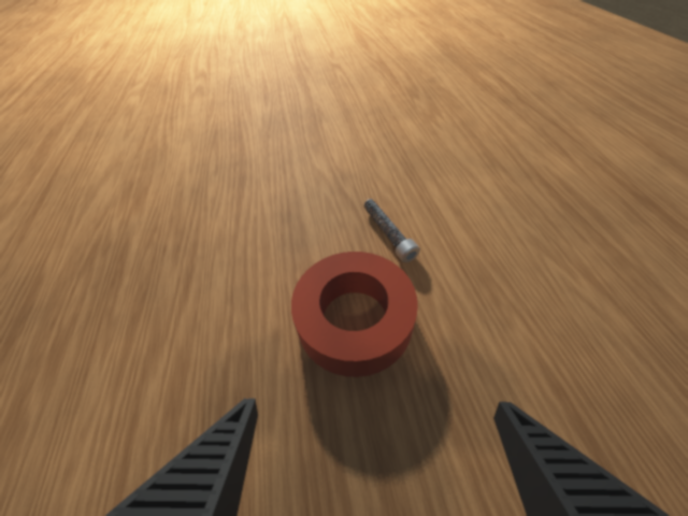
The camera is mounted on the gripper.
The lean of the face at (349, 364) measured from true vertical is 2°.
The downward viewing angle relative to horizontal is 51°.
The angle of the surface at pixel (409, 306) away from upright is 90°.
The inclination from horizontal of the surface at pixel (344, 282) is 90°.
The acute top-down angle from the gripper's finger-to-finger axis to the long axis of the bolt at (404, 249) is 63°.
